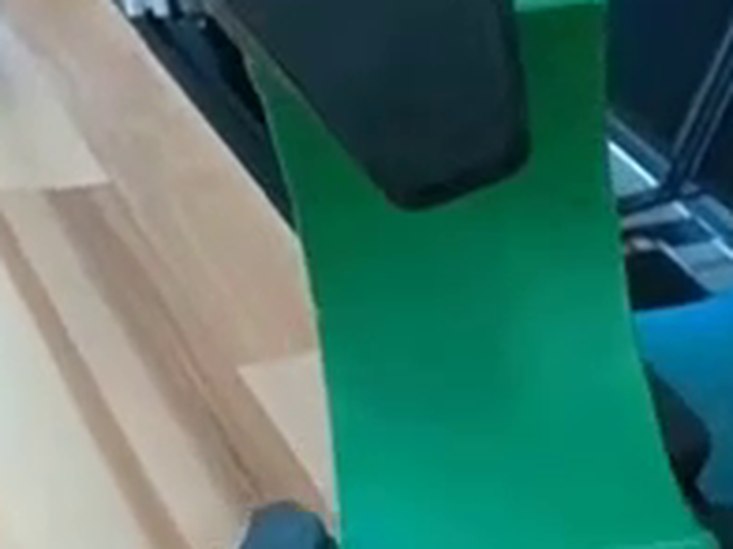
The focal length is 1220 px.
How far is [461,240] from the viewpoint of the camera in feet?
0.334

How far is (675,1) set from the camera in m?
2.251

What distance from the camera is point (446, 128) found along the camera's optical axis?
0.087 m

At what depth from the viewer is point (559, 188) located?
0.332 feet

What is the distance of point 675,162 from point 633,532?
7.641 ft

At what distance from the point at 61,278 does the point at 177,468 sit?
8.7 centimetres

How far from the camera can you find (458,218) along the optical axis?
102 millimetres

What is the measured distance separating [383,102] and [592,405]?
0.029 m

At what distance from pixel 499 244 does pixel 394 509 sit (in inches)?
0.94

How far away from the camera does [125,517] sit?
1.042ft

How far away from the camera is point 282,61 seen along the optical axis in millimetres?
89

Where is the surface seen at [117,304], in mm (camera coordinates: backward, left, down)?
(-385, 78, 10)

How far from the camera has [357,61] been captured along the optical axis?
0.088 m

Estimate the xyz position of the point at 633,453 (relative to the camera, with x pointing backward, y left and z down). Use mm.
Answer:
(-93, -21, 14)

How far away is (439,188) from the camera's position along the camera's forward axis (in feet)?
0.286

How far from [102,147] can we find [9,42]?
0.266ft

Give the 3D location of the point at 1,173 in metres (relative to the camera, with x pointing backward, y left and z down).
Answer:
(-0.425, 0.125, -0.034)
